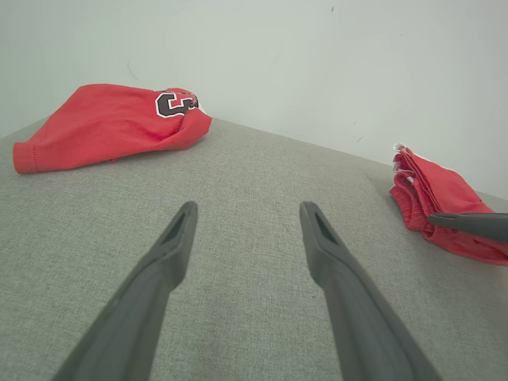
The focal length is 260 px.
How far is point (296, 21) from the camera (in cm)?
51.2
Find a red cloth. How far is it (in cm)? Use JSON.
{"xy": [115, 122], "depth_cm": 28.6}
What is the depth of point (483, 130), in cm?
61.5
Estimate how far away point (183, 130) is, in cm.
31.3
